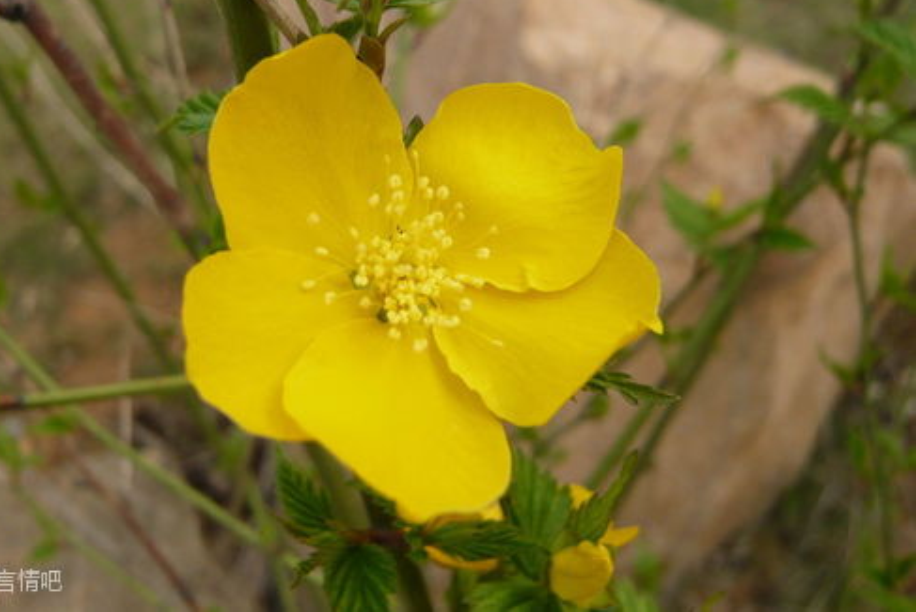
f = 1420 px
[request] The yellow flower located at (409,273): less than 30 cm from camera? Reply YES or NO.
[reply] YES
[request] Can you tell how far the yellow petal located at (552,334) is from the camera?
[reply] Along the camera's viewing axis, the yellow petal located at (552,334) is 13.0 cm out.
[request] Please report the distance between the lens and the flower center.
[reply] The flower center lies at roughly 13.9 cm from the camera.
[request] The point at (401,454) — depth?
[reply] The distance from the camera to the point at (401,454) is 12.1 cm.
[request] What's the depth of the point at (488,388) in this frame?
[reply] From where the picture was taken, the point at (488,388) is about 12.8 cm away.
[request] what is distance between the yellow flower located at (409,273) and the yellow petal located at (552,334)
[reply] The vector from the yellow flower located at (409,273) to the yellow petal located at (552,334) has a length of 1.6 cm.
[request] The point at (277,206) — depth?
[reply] The point at (277,206) is at a depth of 13.1 cm.
